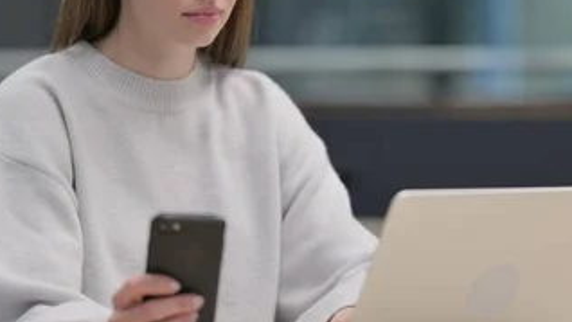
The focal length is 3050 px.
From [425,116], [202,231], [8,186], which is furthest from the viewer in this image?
[425,116]

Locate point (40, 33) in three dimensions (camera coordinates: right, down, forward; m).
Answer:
(-0.66, -0.34, 8.19)

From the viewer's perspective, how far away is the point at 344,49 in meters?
10.5

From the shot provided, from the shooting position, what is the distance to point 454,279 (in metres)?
3.17

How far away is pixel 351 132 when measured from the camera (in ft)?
31.3

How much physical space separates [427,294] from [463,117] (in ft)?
22.1

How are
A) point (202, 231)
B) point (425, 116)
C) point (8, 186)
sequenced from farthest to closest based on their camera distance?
point (425, 116) → point (8, 186) → point (202, 231)

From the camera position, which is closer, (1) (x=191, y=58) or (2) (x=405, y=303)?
(2) (x=405, y=303)

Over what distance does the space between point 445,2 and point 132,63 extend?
696 cm

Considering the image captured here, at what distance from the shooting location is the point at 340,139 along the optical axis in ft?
31.2

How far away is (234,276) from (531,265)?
848mm

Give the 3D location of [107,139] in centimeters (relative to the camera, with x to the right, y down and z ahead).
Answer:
(-23, -3, 387)

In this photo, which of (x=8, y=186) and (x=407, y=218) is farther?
(x=8, y=186)

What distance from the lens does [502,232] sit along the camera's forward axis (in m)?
3.16

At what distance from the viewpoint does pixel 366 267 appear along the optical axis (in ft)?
13.5

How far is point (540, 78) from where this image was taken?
11.0m

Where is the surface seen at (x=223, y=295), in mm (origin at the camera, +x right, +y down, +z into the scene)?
(-82, 179, 4049)

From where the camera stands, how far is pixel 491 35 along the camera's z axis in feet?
36.5

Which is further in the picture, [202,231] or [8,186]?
[8,186]

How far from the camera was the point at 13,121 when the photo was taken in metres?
3.72

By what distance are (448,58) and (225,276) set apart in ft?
22.3

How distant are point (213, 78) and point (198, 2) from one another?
453mm

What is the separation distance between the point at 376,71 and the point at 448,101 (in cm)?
55
